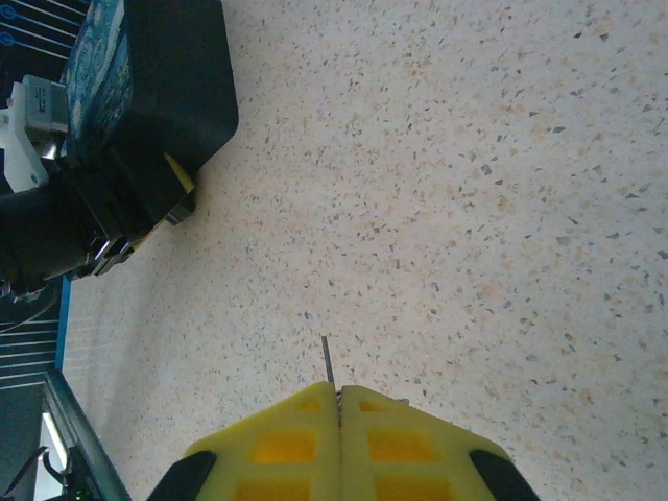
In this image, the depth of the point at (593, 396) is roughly 13.2cm.
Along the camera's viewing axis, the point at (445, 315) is 17.1cm out.
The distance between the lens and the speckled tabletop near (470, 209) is 16.5cm.
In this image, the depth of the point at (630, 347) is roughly 12.5cm.
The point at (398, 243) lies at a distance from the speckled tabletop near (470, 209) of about 3.8cm.
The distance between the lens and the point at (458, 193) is 16.9cm.
